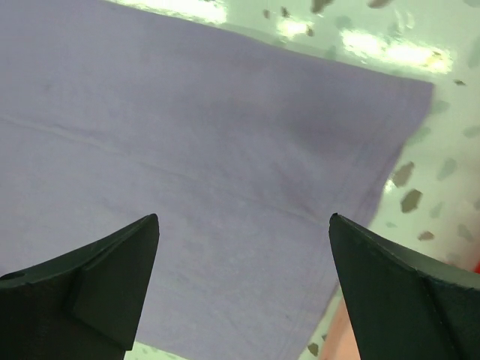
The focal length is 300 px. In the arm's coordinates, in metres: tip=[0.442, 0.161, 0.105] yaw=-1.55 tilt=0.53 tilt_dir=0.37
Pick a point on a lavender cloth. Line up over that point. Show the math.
Lavender cloth: at (137, 114)
Where the gripper would land: (267, 165)
Gap right in the picture ≈ -0.105 m
Gap up in the picture ≈ 0.037 m
Picture right, in the arm's axes = (cos(yaw), sin(yaw)) = (cos(-1.55), sin(-1.55)) = (0.021, -1.000)
Picture up, in the arm's axes = (-sin(yaw), cos(yaw)) = (1.000, 0.021)
Move = gap right × picture right + gap up × picture up = -0.105 × (0.021, -1.000) + 0.037 × (1.000, 0.021) = (0.035, 0.106) m
Target = tip + move = (0.442, 0.161) + (0.035, 0.106) = (0.477, 0.267) m
Distance to move = √(0.035² + 0.106²) = 0.112 m
Lined up to begin with (within 0.02 m)? 0.112 ≥ 0.02, so no
